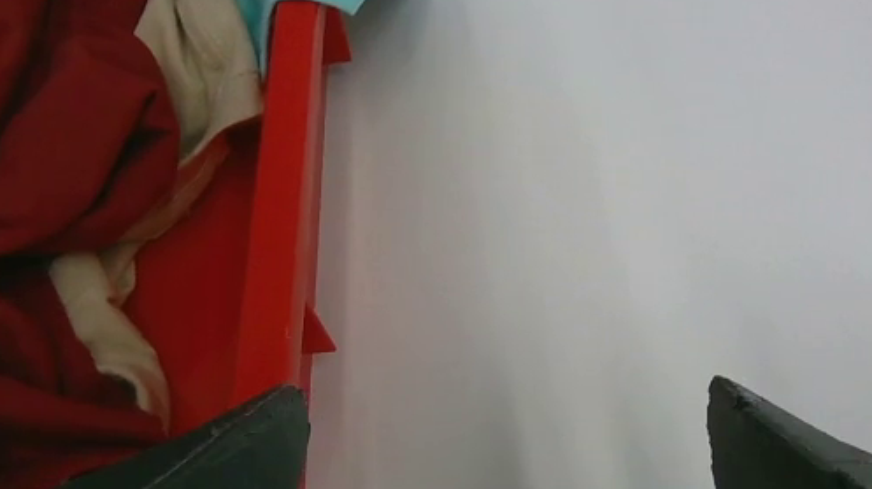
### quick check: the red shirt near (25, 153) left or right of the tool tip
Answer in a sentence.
To reach the red shirt near (25, 153), the hand has to go left.

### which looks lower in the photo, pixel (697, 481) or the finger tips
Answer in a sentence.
Pixel (697, 481) is lower in the photo.

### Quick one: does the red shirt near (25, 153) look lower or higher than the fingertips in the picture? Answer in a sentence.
In the picture, the red shirt near (25, 153) appears higher than the fingertips.

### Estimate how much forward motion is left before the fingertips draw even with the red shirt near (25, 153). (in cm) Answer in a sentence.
The forward distance from the fingertips along the approach axis to the red shirt near (25, 153) is 9.2 cm.

